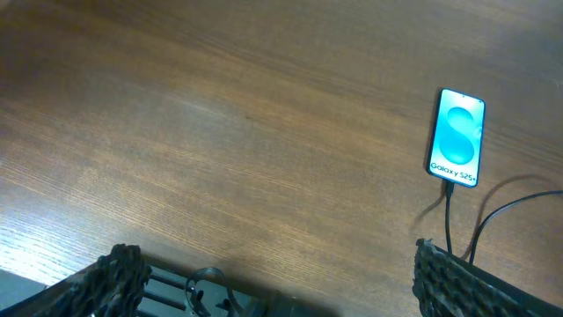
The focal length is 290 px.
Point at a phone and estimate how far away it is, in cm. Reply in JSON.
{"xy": [454, 157], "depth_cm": 43.0}
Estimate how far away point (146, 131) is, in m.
0.405
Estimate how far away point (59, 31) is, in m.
0.444
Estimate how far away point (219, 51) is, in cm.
46.1
